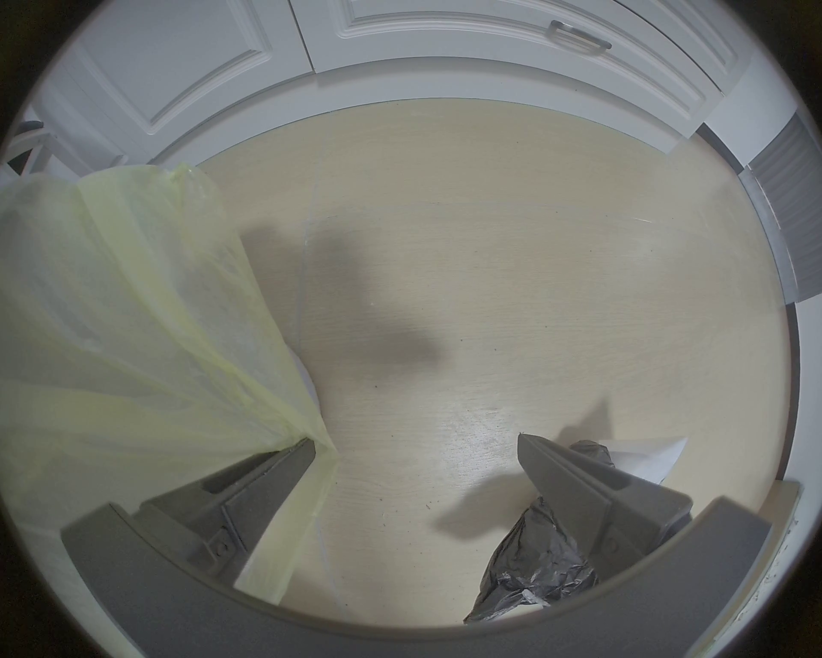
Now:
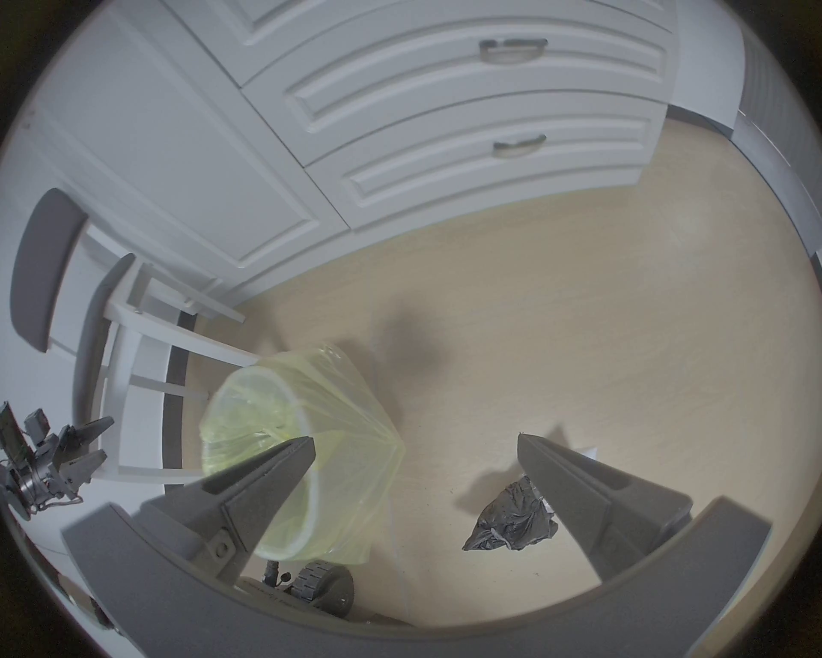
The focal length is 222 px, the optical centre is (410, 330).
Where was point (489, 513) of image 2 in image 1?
[519, 565]
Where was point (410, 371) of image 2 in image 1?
[369, 282]
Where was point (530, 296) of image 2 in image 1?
[572, 207]
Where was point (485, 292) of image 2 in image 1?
[510, 184]
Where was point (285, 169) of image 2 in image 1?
out of view
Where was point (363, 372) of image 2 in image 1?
[283, 280]
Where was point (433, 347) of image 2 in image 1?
[417, 245]
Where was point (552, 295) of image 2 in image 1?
[598, 216]
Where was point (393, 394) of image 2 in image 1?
[332, 322]
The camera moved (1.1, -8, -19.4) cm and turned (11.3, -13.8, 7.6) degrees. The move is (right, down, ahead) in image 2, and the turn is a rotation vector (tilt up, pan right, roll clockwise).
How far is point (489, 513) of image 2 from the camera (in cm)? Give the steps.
Match in image 1: (519, 565)
Lens distortion: too large to triangulate
Depth by eye ≈ 23.9 cm
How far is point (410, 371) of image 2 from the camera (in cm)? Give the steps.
Match in image 1: (369, 282)
Lens distortion: small
With the camera's turn undone = (369, 282) rotated by (-11.3, 13.8, -7.6) degrees = (420, 329)
Disparity in y = 329 − 371 = -42 px
Pixels from centre = 329 − 330 = -1 px
Depth = (focal length × move down − pixels from centre × move ahead) ÷ disparity = (222 × (-8) − (-1) × (-19.4)) ÷ (-42) = (-1776 − 19.4) ÷ (-42) = -1795.4 ÷ (-42) = 42.7 cm
